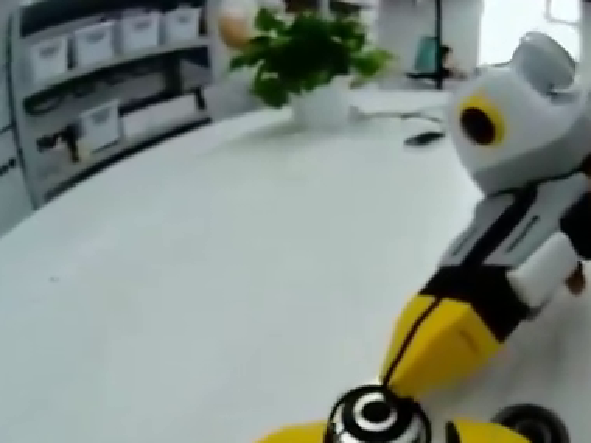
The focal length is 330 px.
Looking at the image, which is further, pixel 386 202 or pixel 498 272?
pixel 386 202

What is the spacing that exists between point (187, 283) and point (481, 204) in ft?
0.795

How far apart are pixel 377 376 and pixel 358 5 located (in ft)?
14.981

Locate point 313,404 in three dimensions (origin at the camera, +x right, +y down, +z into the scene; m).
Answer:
(0.005, 0.095, 0.154)

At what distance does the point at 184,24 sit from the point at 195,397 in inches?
96.50

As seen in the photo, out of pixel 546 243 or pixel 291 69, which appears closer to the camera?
pixel 546 243

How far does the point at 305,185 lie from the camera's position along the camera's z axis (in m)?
0.439

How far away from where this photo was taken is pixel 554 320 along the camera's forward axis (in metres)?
0.162

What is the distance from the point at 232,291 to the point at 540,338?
22.6cm

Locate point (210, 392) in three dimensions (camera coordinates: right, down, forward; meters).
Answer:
(-0.055, 0.096, 0.172)

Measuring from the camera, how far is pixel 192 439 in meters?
0.145

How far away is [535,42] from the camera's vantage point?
118mm

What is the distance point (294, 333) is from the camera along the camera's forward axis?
205 millimetres

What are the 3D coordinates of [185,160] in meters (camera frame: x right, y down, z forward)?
(-0.255, -0.141, 0.721)

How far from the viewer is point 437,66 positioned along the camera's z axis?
68.08 inches

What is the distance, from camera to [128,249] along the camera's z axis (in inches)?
14.56

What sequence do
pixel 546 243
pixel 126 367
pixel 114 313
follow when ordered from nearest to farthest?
pixel 546 243, pixel 126 367, pixel 114 313

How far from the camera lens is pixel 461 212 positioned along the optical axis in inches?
12.35

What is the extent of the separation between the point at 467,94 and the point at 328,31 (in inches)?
24.60

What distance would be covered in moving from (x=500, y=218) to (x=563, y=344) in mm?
95

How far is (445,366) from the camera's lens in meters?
0.113

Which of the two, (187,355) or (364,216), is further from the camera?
(364,216)

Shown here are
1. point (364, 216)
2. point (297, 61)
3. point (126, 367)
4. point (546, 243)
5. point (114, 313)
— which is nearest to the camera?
point (546, 243)
